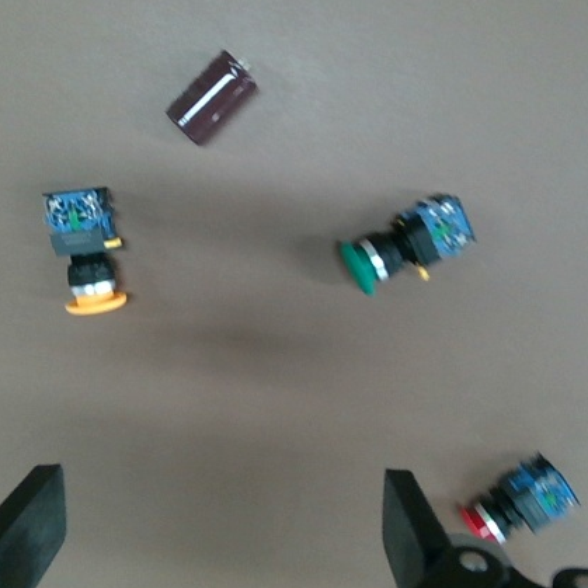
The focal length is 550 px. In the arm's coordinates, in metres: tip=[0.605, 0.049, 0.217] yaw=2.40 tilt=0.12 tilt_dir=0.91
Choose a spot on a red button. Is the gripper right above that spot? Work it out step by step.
Red button: pixel (518, 500)
Where the gripper would land: (242, 295)
Gap right in the image ≈ 0.199 m
Gap up in the image ≈ -0.150 m
Image right, in the arm's axes = (cos(yaw), sin(yaw)) = (cos(2.40), sin(2.40)) = (-0.737, 0.675)
Image up, in the arm's axes = (-sin(yaw), cos(yaw)) = (-0.675, -0.737)
Move = gap right * image right + gap up * image up = 0.199 * (-0.737, 0.675) + (-0.150) * (-0.675, -0.737) = (-0.045, 0.245) m
New position = tip + move = (0.605, 0.049) + (-0.045, 0.245) = (0.560, 0.294) m
Distance to move = sqrt((-0.045)^2 + 0.245^2) = 0.249 m
Lined up (within 0.02 m)? 0.249 >= 0.02, so no
